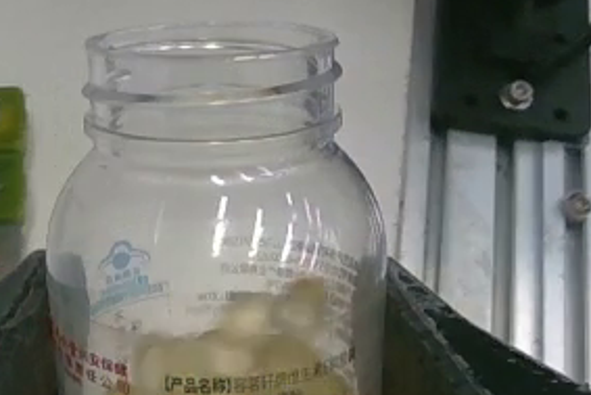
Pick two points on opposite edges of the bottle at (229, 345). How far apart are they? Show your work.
Real span: about 4.5 cm
Endpoints: (55, 345), (381, 345)
Span in pixels = 381 - 55 = 326 px
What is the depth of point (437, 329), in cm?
10.4
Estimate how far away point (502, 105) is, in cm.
36.1
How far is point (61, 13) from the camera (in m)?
0.380
